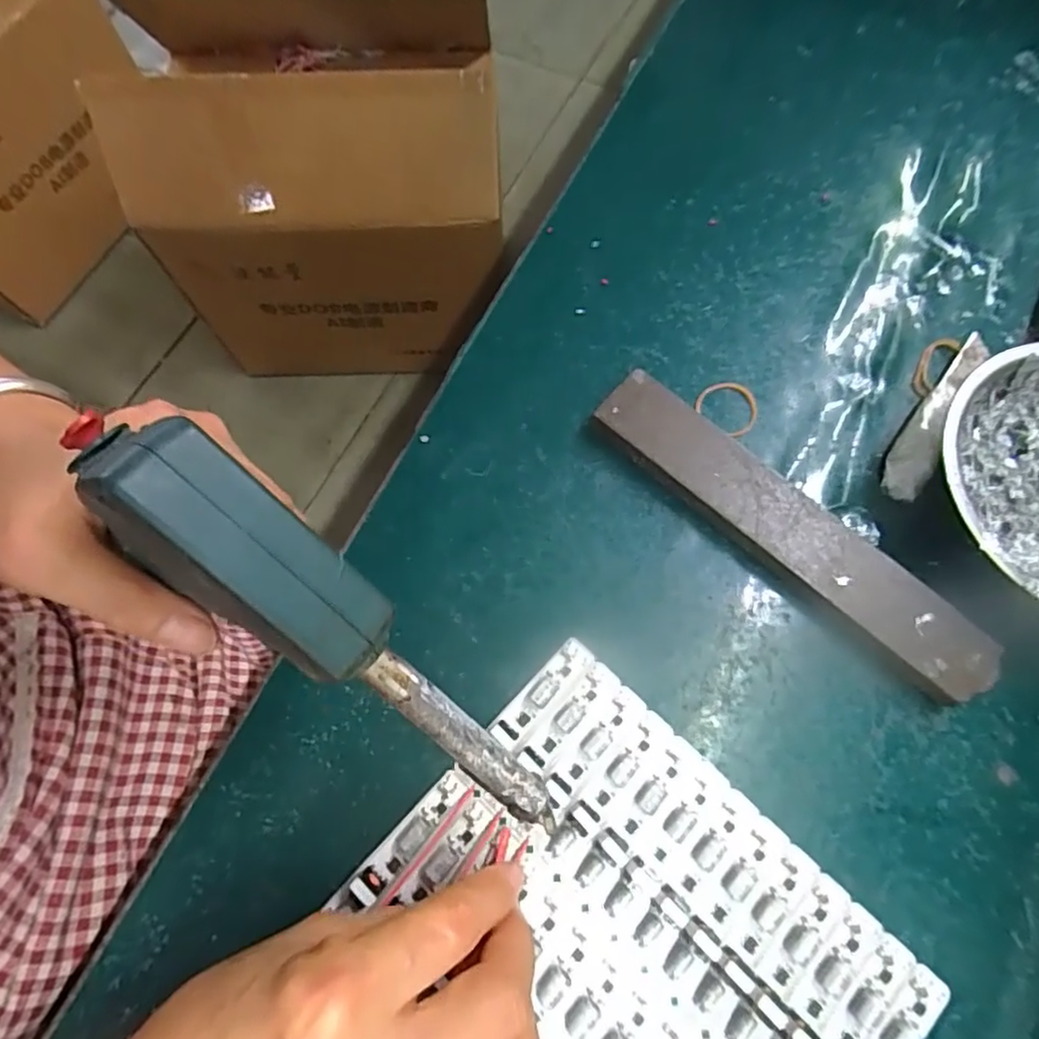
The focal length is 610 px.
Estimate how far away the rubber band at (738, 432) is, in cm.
31.2
